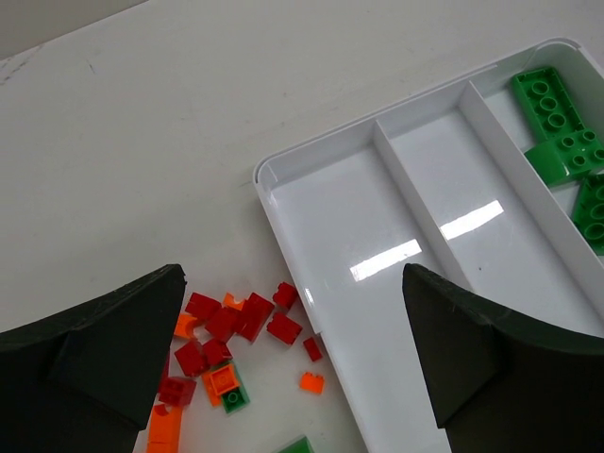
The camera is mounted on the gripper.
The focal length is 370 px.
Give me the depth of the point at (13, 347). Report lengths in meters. 0.070 meters.
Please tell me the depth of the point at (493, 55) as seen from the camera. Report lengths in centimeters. 34.1 centimeters.
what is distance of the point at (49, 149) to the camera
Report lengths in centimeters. 35.8 centimeters.
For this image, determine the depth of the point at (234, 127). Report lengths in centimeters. 34.3 centimeters.
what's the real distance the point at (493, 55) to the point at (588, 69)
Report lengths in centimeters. 8.8 centimeters.
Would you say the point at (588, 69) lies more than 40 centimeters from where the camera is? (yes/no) No.
